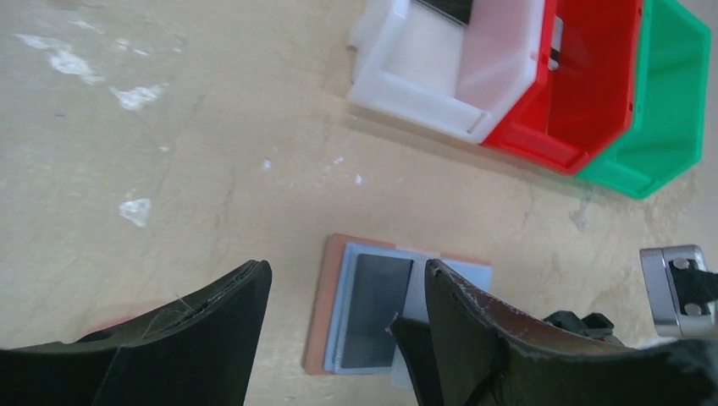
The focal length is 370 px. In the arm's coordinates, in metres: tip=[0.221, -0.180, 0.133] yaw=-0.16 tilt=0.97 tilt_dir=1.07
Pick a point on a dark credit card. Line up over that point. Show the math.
Dark credit card: pixel (373, 300)
Where the gripper would land: (278, 251)
Error right in the picture ~ 0.072 m
Error up in the picture ~ -0.039 m
Picture right, in the arm's axes = (cos(yaw), sin(yaw)) = (cos(-0.16), sin(-0.16)) = (0.987, -0.159)
Picture up, in the arm's axes = (-sin(yaw), cos(yaw)) = (0.159, 0.987)
Move = error right * picture right + error up * picture up = 0.072 * (0.987, -0.159) + (-0.039) * (0.159, 0.987) = (0.065, -0.050) m
Target = tip + move = (0.221, -0.180) + (0.065, -0.050) = (0.286, -0.230) m
Distance to move = sqrt(0.065**2 + (-0.050)**2) = 0.082 m
Lined up before the move (within 0.02 m)? 0.082 >= 0.02, so no
